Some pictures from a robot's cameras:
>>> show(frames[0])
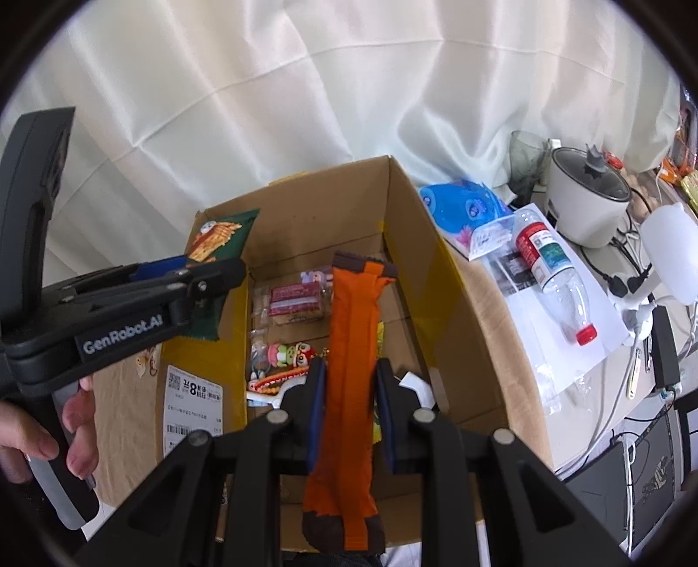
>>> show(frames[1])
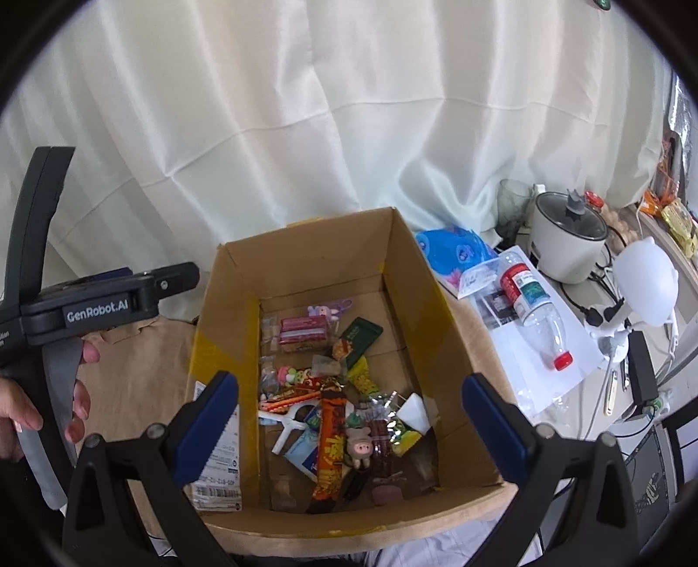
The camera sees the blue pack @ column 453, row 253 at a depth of 15.6 inches.
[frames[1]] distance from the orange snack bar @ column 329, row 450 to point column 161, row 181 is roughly 14.6 inches
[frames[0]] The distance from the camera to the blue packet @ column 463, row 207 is 13.0 inches.
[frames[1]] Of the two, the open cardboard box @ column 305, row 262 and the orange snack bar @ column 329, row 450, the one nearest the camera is the orange snack bar.
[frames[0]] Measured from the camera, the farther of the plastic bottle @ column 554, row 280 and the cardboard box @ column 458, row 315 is the plastic bottle.
